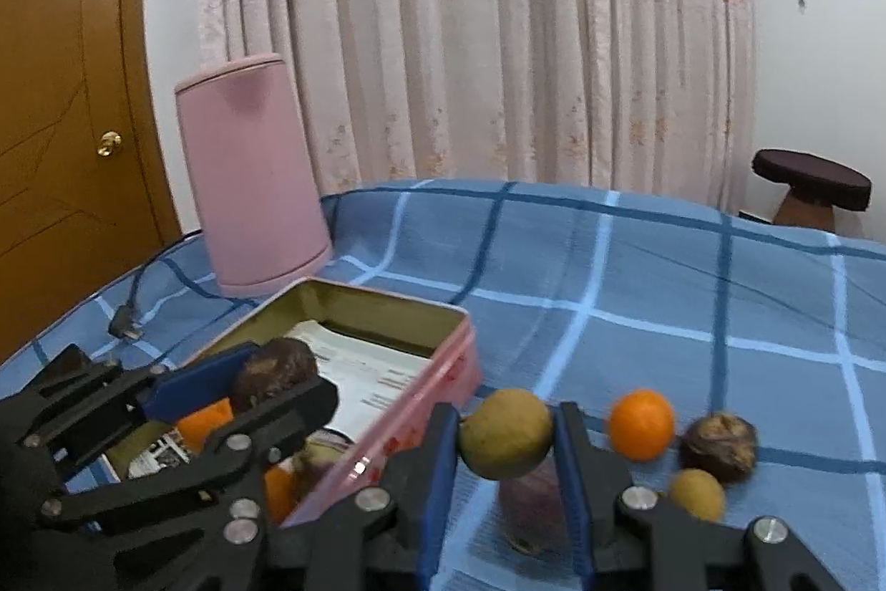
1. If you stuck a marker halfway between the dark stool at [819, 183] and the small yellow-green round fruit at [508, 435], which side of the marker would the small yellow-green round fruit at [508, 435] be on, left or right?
left
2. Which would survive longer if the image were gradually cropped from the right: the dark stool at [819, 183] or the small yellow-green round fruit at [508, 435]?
the small yellow-green round fruit
